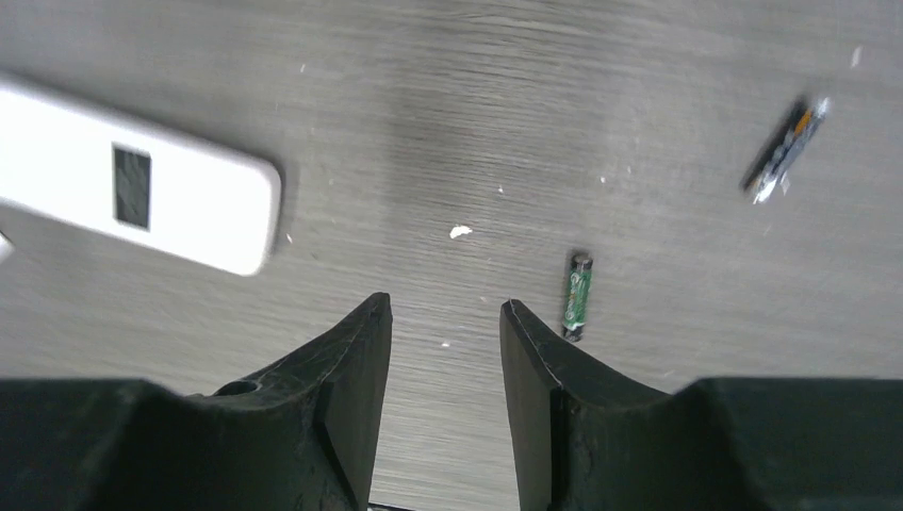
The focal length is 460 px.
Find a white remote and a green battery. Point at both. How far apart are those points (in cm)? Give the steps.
White remote: pixel (101, 170), depth ≈ 19.9 cm
Green battery: pixel (581, 261), depth ≈ 21.7 cm
Gap in the image plane ≈ 21.8 cm
Depth gap = 21.7 - 19.9 = 1.8 cm
Straight-line distance = √(gap in the image plane² + depth gap²) = √(21.8² + 1.8²) = 21.9 cm
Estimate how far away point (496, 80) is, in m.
0.190
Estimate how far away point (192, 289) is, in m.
0.239
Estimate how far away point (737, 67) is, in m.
0.182
